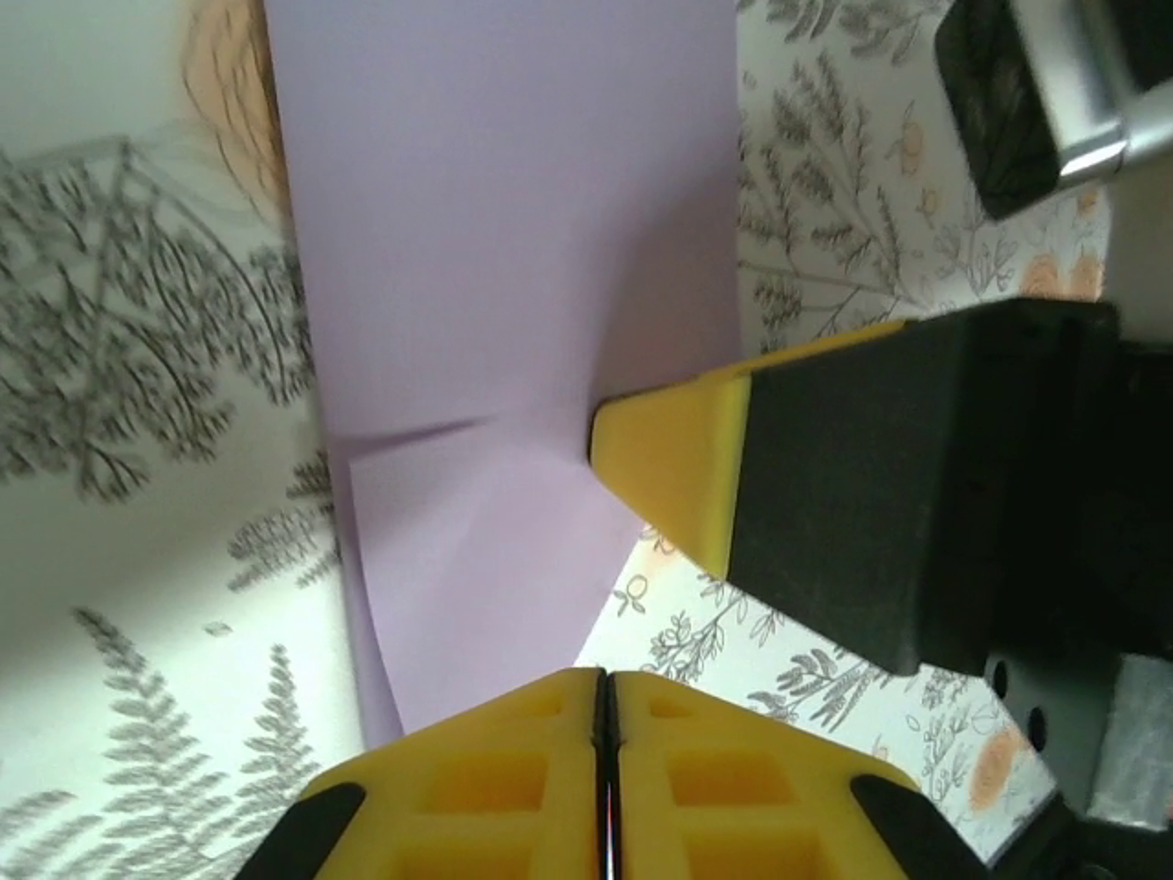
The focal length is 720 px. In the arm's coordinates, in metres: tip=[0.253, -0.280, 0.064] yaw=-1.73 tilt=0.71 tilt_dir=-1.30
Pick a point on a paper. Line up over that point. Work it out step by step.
Paper: pixel (515, 169)
Spot straight below the gripper: (438, 591)
Error right in the picture ≈ 0.018 m
Error up in the picture ≈ 0.077 m
Picture right, in the arm's axes = (cos(yaw), sin(yaw)) = (cos(-1.73), sin(-1.73)) = (-0.159, -0.987)
Picture up, in the arm's axes = (-sin(yaw), cos(yaw)) = (0.987, -0.159)
Move = error right × picture right + error up × picture up = 0.018 × (-0.159, -0.987) + 0.077 × (0.987, -0.159) = (0.073, -0.030) m
New position = tip + move = (0.253, -0.280) + (0.073, -0.030) = (0.326, -0.310) m
Length of the move = √(0.073² + (-0.030)²) = 0.079 m
Lined up before the move (within 0.02 m)? 0.079 ≥ 0.02, so no
